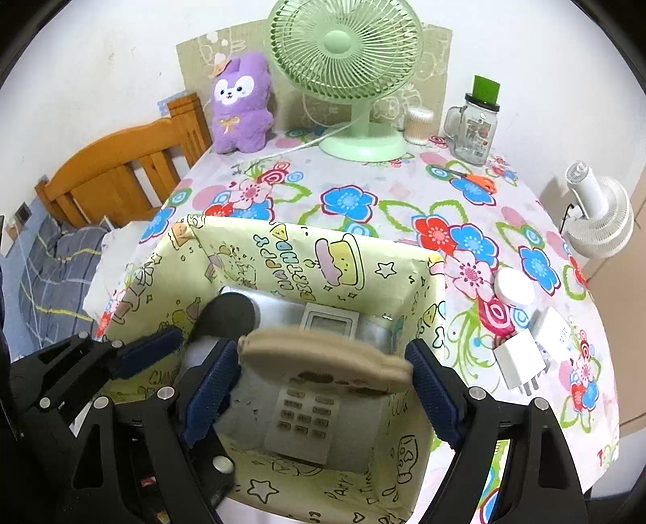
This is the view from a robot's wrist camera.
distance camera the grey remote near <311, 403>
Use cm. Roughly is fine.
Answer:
Approx. 15 centimeters.
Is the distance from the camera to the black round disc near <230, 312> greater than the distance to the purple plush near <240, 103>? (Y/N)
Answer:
N.
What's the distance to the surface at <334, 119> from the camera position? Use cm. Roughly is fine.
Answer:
Approx. 48 centimeters.
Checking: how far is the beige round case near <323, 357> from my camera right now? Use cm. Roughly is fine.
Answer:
Approx. 11 centimeters.
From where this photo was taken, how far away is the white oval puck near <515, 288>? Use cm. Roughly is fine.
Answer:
Approx. 21 centimeters.
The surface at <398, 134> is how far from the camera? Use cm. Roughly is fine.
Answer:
Approx. 42 centimeters.
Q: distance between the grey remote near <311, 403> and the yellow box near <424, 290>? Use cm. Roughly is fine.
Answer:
Approx. 10 centimeters.
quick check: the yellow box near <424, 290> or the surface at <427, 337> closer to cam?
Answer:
The surface at <427, 337>.
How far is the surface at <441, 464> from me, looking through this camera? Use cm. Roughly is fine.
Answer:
Approx. 14 centimeters.
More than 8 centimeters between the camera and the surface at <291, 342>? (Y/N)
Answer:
Y.
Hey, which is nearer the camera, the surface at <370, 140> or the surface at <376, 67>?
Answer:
The surface at <376, 67>.
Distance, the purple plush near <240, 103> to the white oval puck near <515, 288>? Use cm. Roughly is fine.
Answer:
Approx. 52 centimeters.
